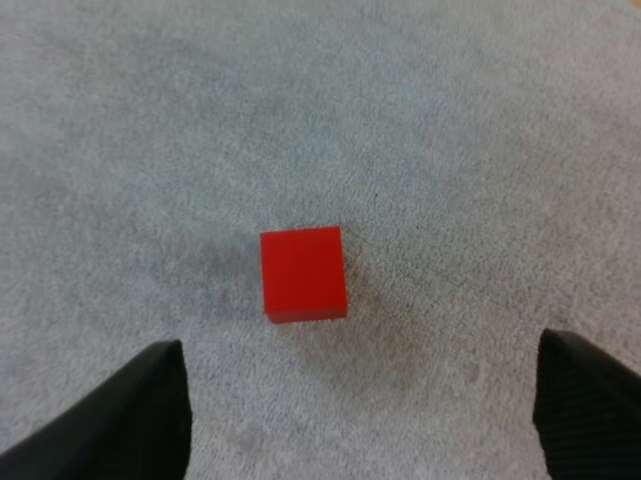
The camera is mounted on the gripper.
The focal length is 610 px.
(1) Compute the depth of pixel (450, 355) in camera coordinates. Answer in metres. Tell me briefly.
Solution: The z-distance from the camera to pixel (450, 355) is 0.311m.
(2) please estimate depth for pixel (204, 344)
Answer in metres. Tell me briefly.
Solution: Seen from the camera, pixel (204, 344) lies at a depth of 0.316m.
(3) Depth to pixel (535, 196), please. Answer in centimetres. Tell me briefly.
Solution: In camera coordinates, pixel (535, 196) has a depth of 33.4cm.
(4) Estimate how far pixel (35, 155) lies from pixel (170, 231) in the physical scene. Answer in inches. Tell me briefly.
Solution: Going straight from pixel (170, 231) to pixel (35, 155) covers 3.6in.
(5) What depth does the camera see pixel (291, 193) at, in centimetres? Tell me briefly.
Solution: The distance from the camera to pixel (291, 193) is 33.8cm.
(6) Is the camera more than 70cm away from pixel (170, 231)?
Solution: no
